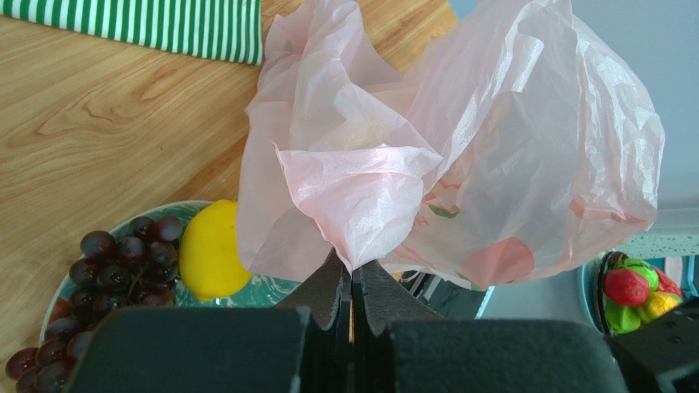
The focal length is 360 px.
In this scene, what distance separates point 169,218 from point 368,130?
0.656 feet

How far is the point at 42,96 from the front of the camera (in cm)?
29.2

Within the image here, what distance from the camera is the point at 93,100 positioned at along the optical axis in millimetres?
311

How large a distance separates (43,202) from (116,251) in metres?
0.089

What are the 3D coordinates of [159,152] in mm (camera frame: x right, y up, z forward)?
(-186, 46, 337)

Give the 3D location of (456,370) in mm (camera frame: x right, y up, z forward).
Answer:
(9, -15, 31)

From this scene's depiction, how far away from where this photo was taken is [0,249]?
0.870ft

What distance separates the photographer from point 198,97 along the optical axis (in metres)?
0.365

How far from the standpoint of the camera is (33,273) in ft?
0.896

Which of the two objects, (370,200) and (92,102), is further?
(92,102)

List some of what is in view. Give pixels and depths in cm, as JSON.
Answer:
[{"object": "lemon", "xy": [209, 249], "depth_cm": 28.5}]

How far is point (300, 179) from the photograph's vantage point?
0.122 metres

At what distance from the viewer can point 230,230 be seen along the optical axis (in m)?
0.290

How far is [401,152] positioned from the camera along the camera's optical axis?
0.424 feet

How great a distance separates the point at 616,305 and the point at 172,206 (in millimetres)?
846

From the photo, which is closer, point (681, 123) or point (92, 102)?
point (92, 102)

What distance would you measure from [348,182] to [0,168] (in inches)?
12.18

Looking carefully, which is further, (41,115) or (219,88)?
(219,88)
